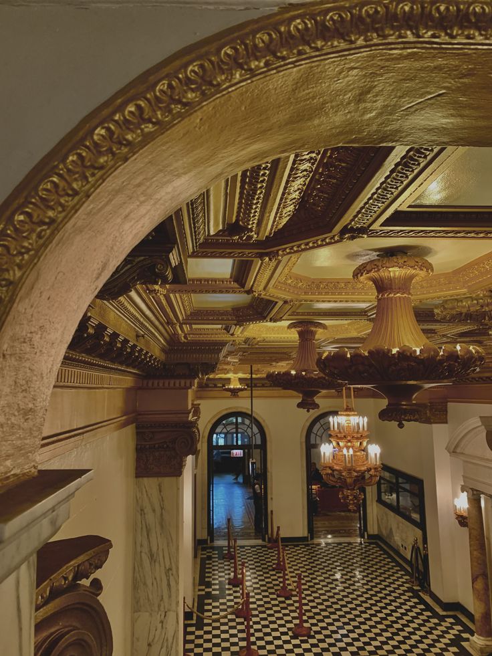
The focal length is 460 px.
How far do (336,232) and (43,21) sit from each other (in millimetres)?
1588

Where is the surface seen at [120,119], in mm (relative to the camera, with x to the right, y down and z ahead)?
(-177, -294, 647)

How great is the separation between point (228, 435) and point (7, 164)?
22.8 metres

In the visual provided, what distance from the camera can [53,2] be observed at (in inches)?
27.2

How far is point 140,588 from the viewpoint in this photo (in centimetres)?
395

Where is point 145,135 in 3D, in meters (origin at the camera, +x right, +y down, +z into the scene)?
(-0.14, -0.27, 0.65)

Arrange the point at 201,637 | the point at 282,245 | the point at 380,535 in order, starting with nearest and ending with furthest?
1. the point at 282,245
2. the point at 201,637
3. the point at 380,535

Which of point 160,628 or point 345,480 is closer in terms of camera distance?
point 160,628

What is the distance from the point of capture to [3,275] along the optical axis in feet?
1.98

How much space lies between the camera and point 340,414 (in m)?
6.78

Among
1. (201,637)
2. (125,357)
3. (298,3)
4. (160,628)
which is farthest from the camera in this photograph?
(201,637)

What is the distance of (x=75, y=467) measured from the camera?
221 cm

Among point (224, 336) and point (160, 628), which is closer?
point (160, 628)

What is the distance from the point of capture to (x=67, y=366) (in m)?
2.03

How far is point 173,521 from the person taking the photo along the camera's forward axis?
13.6 feet

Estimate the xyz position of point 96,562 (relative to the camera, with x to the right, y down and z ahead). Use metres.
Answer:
(-0.39, 0.61, 1.20)

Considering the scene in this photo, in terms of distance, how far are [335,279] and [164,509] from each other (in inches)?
101

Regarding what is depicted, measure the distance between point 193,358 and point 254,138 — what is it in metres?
4.14

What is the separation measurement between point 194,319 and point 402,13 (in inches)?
136

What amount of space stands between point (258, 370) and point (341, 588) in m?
5.15

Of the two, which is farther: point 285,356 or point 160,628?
point 285,356

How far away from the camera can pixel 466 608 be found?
8.38m

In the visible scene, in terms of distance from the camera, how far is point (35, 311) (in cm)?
68
